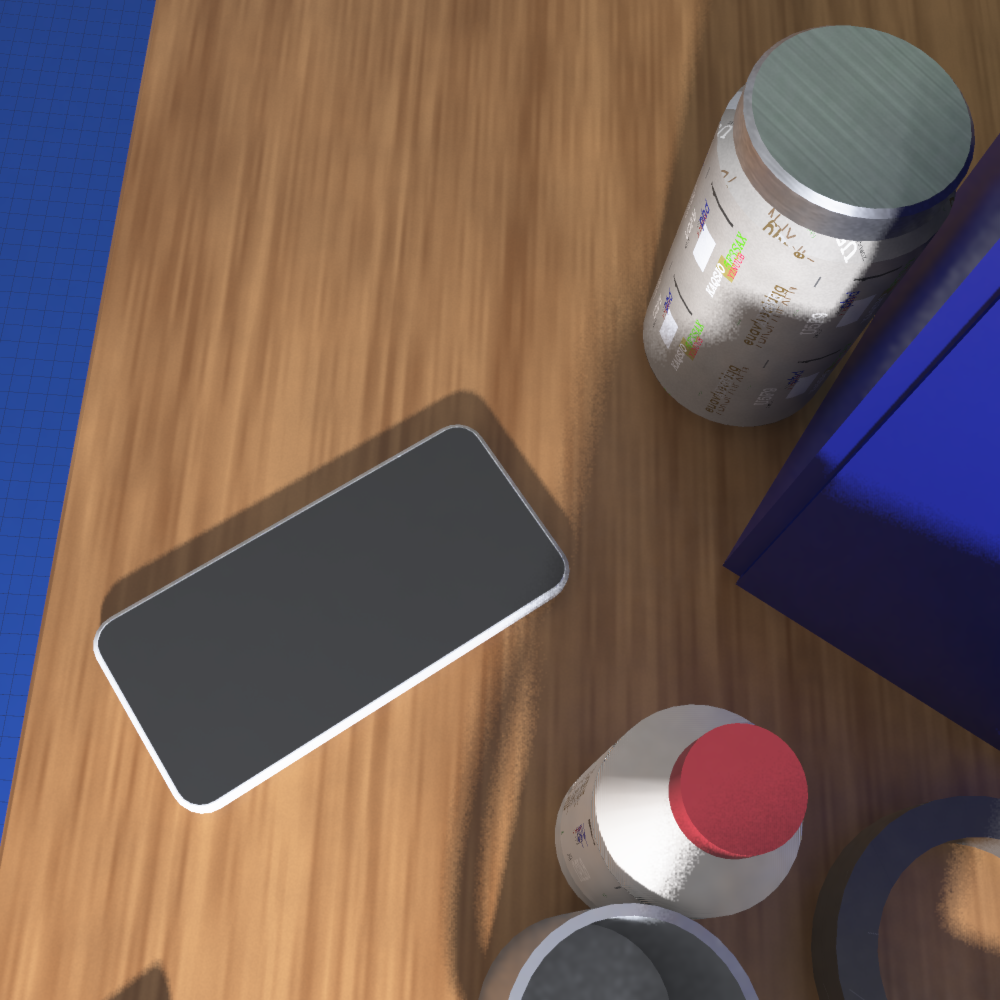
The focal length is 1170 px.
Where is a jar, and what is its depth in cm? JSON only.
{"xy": [804, 220], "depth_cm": 33.3}
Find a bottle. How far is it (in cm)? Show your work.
Location: (684, 815)
Edges: (670, 909), (694, 705)
Size in the image = sqrt((694 - 670)^2 + (909 - 705)^2) = 205 px
Physical size ≈ 5.2 cm
Depth = focal length * physical size / size in the image = 1170 * 5.2 / 205 = 29.7 cm
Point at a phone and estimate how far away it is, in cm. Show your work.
Location: (327, 616)
Edges: (137, 730), (519, 491)
Size in the image = sqrt((519 - 137)^2 + (730 - 491)^2) = 451 px
Physical size ≈ 15.6 cm
Depth = focal length * physical size / size in the image = 1170 * 15.6 / 451 = 40.5 cm
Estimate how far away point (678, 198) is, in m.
0.49
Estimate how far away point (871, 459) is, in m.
0.32
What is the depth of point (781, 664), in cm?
42.2
